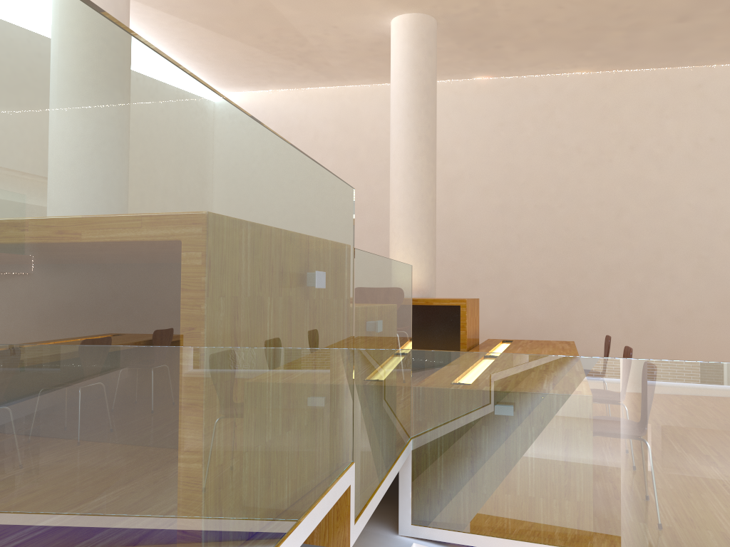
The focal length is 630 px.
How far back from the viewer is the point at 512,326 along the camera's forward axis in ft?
23.1

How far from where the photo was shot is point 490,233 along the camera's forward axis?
23.4 ft

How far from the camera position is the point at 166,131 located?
787mm

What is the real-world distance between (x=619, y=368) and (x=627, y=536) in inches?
25.7

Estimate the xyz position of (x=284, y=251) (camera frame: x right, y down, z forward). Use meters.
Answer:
(-0.15, -0.04, 1.21)

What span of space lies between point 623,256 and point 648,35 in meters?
2.20

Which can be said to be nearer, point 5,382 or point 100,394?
point 5,382

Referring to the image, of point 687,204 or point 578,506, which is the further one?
point 687,204

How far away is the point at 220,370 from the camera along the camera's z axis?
0.94m

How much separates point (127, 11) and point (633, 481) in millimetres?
3596

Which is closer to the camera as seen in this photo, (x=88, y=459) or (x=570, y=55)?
(x=88, y=459)

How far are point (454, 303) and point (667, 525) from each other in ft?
8.04

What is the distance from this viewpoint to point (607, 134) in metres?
6.81

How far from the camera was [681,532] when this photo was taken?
240cm

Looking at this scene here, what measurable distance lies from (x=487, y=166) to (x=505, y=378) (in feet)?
16.0

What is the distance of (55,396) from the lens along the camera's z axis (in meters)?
0.59

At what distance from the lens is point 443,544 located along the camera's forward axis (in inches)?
108

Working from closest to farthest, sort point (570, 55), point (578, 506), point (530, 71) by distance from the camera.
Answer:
point (578, 506) → point (570, 55) → point (530, 71)

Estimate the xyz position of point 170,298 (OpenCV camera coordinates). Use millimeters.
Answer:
(-245, 31, 795)

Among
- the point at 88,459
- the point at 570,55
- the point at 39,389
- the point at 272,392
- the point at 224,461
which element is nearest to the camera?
the point at 39,389

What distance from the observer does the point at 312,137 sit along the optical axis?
7812mm

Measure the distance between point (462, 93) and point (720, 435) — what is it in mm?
5610

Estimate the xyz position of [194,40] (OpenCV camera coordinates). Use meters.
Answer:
(-1.73, -2.37, 6.43)
